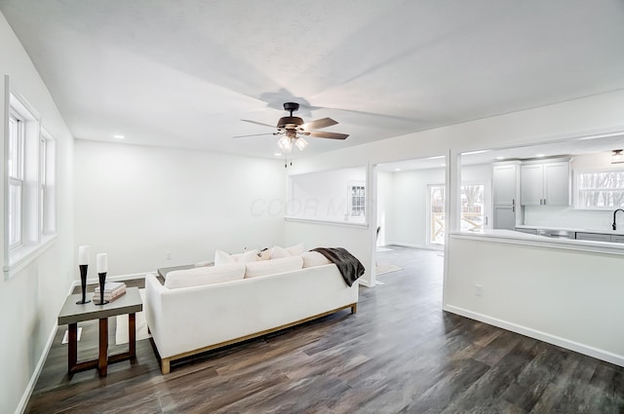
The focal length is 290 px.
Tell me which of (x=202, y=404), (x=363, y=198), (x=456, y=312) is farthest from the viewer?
(x=363, y=198)

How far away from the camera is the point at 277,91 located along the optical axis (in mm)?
2834

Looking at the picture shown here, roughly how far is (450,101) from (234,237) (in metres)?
5.21

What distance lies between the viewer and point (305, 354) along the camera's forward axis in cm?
286

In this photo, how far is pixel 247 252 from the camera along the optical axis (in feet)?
11.4

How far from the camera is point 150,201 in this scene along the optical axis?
5652 mm

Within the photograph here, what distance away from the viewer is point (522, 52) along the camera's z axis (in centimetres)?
209

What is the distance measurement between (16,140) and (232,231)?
4494 millimetres

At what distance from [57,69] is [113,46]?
0.85 meters

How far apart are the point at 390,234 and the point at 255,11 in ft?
28.9

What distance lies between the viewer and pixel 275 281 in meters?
3.12

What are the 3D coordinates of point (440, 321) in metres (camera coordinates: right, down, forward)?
(1.62, 1.46, 3.66)

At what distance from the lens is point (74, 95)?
3.04 m

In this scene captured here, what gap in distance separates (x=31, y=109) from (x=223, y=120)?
1924 millimetres

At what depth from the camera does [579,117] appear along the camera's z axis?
2.94m

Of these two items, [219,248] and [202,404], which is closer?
[202,404]

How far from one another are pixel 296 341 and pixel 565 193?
250 inches

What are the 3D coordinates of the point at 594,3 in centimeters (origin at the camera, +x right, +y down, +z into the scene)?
(155, -112, 158)

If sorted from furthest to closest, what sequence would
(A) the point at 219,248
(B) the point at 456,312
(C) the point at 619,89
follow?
1. (A) the point at 219,248
2. (B) the point at 456,312
3. (C) the point at 619,89

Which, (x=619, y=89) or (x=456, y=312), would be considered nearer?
(x=619, y=89)

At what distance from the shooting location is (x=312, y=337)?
126 inches

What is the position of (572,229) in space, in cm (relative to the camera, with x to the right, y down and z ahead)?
(520, 45, 576)

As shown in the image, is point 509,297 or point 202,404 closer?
point 202,404
